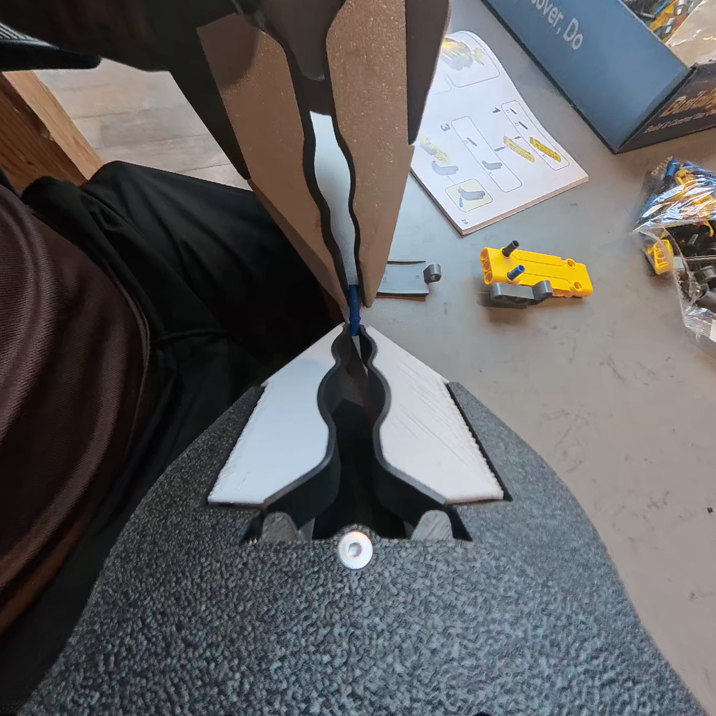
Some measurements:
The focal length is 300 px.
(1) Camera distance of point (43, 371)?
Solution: ~154 millimetres.
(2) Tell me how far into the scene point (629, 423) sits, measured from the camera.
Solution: ~167 millimetres.
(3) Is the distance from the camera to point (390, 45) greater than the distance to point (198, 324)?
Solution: No.
